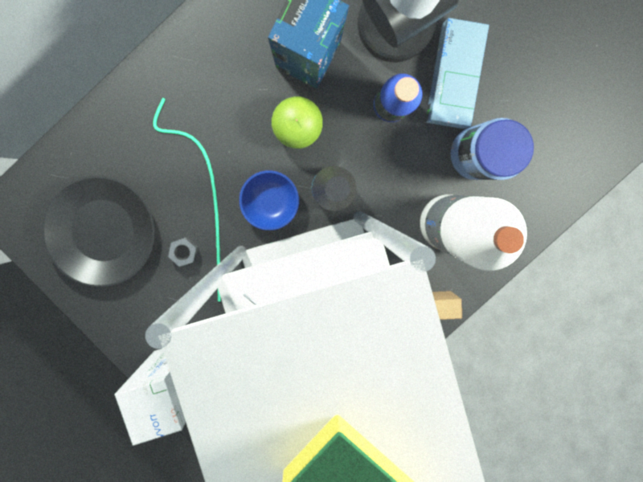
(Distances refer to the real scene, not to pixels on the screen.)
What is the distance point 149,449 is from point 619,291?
1.345m

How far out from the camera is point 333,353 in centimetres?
44.9

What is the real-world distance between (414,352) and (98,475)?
2.996 feet

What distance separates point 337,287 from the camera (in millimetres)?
445

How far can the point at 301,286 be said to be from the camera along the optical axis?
28.33 inches

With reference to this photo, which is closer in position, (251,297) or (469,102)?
(251,297)

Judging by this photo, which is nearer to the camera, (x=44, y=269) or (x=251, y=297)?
(x=251, y=297)

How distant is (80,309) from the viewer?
3.282 ft

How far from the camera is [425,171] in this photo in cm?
99.2

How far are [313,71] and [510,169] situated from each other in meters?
0.291

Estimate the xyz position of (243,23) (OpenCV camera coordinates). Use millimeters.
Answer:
(-118, -330, 966)

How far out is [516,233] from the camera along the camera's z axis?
0.690 m

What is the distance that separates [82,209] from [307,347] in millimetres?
655

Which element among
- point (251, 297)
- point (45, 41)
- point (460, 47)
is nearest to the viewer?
point (251, 297)

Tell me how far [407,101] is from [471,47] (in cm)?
17.7

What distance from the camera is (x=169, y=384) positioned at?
32.22 inches

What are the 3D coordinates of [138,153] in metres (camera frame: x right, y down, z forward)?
(-0.282, -0.136, 0.981)

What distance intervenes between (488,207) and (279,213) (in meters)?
0.355

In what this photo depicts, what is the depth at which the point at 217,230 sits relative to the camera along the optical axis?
0.990 meters

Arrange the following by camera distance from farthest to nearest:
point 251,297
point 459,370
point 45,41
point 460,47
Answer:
point 459,370 → point 45,41 → point 460,47 → point 251,297

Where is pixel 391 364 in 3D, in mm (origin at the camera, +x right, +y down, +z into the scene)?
(50, 87, 451)

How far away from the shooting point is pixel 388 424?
17.90 inches
